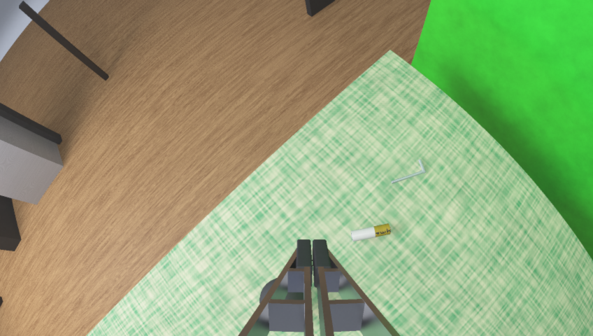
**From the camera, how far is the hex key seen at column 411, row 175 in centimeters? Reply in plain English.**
The distance between the camera and the hex key seen at column 411, row 175 comes out to 37.0 centimeters.

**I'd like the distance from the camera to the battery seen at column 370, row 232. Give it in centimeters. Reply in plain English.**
The image puts the battery seen at column 370, row 232 at a depth of 34.8 centimeters.

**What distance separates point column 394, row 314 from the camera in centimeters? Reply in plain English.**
From where the picture was taken, point column 394, row 314 is about 32.7 centimeters away.

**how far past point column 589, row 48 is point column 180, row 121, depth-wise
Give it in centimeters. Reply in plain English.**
Depth-wise, point column 180, row 121 exceeds point column 589, row 48 by 120.5 centimeters.

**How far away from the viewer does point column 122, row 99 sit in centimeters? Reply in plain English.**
Seen from the camera, point column 122, row 99 lies at a depth of 155.0 centimeters.

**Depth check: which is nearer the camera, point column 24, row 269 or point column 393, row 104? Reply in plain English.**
Depth-wise, of point column 24, row 269 and point column 393, row 104, the nearer is point column 393, row 104.

